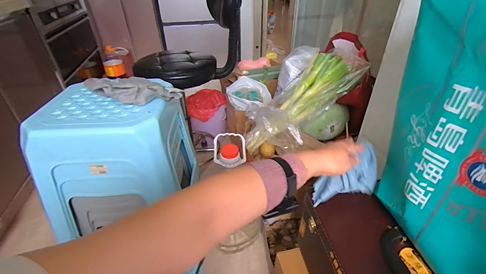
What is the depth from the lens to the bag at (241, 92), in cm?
136.5
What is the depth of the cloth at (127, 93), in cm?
60.1
